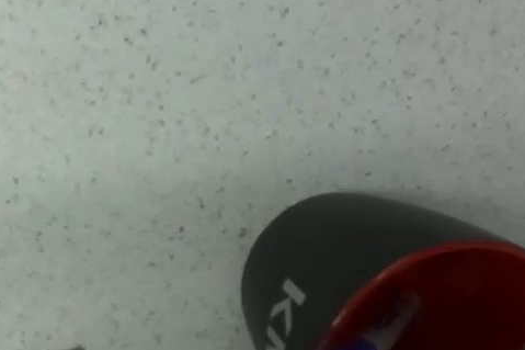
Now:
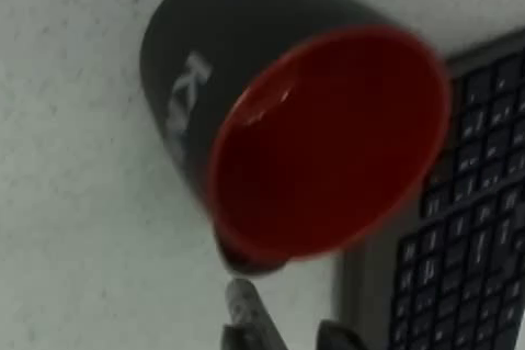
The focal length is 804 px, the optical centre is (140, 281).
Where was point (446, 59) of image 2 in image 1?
out of view
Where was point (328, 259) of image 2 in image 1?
out of view
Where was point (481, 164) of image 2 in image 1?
out of view
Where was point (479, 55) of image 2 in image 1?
out of view
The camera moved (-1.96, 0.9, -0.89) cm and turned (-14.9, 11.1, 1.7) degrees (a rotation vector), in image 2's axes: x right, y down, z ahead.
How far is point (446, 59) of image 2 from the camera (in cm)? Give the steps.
Same point in image 1: out of view, so can't triangulate
Depth ≈ 37.3 cm
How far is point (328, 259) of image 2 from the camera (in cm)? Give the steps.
Same point in image 1: out of view, so can't triangulate
Depth ≈ 41.7 cm
